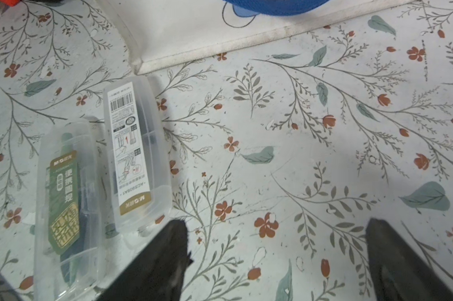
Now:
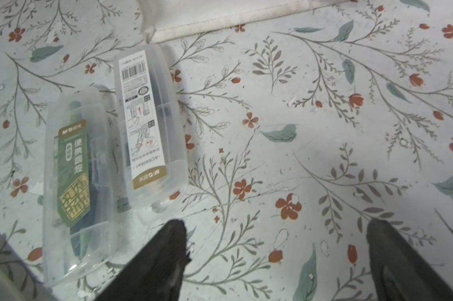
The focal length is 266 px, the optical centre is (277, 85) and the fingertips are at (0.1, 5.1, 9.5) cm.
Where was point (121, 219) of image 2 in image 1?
[109, 244]
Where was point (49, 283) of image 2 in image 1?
out of view
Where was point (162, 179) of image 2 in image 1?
[147, 204]
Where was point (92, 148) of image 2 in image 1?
[82, 177]
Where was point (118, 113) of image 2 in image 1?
[107, 142]
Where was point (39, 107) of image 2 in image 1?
[32, 140]
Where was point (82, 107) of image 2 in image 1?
[73, 138]
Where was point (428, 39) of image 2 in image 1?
[395, 61]
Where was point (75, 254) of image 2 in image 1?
[65, 280]
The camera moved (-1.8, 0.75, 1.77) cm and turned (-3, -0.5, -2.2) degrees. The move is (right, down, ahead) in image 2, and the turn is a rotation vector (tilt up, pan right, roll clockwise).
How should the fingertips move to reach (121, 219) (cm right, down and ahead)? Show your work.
Match in image 1: (109, 244)
Lens distortion: small
With the camera's turn undone = (109, 244) rotated by (3, 0.5, 2.2) degrees = (111, 219)
Parallax in x = 111 - 121 = -10 px
Pixels from centre = 111 - 277 = -166 px
Depth = (focal length · move right - pixels from centre · move ahead) / parallax = (266 · (-1.8) - (-166) · 1.77) / (-10) = (-478.8 - (-293.82)) / (-10) = -184.98 / (-10) = 18.5 cm
Right of the camera ≈ -10.9 cm
Down from the camera ≈ 8.7 cm
From the fingertips = (right, down, depth) - fingertips = (-10.9, 8.7, 18.5) - (0.1, 5.1, 9.5) = (-11.0, 3.6, 9.0) cm
Would closing now pinch that exact spot? no
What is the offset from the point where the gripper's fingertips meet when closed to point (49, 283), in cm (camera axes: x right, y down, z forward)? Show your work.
Match in image 1: out of view, so can't triangulate
Depth ≈ 16.6 cm
Right of the camera ≈ -14.3 cm
Down from the camera ≈ 11.6 cm
From the fingertips = (right, down, depth) - fingertips = (-14.3, 11.6, 16.6) - (0.1, 5.1, 9.5) = (-14.4, 6.5, 7.1) cm
Would closing now pinch that exact spot? no
